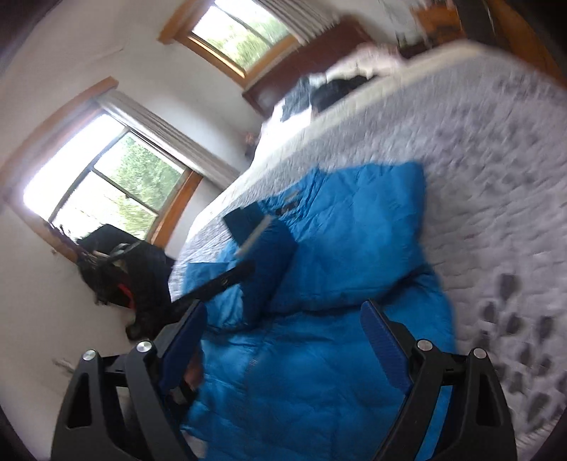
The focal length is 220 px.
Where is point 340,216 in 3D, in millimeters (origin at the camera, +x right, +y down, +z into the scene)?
(74, -33, 274)

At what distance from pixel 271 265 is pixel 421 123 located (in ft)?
1.069

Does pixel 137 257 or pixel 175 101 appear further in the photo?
pixel 175 101

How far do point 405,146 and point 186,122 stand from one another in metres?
2.697

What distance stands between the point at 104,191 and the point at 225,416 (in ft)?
6.811

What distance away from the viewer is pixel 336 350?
18.4cm

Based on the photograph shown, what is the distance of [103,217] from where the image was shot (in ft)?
4.596

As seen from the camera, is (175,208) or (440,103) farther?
(175,208)

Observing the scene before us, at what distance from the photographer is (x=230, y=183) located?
2235 millimetres

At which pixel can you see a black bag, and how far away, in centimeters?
(130,277), 19.5 centimeters

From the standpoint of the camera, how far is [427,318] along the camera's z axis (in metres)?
0.140

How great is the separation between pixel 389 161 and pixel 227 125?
301.7 cm

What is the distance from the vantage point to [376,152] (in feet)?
1.042

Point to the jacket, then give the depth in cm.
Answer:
[354, 220], 24.5 cm

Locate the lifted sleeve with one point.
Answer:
(269, 248)

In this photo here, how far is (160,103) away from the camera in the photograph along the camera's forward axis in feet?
6.328

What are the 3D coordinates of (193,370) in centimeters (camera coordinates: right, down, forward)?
(-11.2, 16.1, 22.2)

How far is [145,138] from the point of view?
72.95 inches

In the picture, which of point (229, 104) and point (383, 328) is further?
point (229, 104)

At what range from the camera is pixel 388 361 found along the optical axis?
74 millimetres
